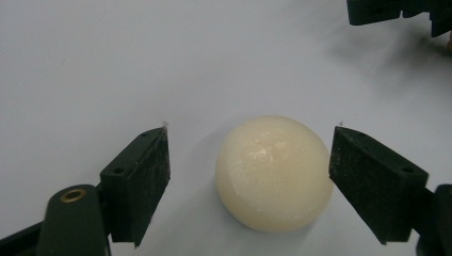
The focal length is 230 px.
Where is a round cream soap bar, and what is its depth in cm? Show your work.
Position in the image: (273, 182)
Edges: (273, 116), (273, 232)
Apparent span = 232 - 116 = 116 px
True span ≈ 6.3 cm
Depth = focal length · true span / apparent span = 230 · 6.3 / 116 = 12.5 cm
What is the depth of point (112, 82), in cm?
19.1
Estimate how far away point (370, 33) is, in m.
0.249
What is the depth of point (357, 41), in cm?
24.1
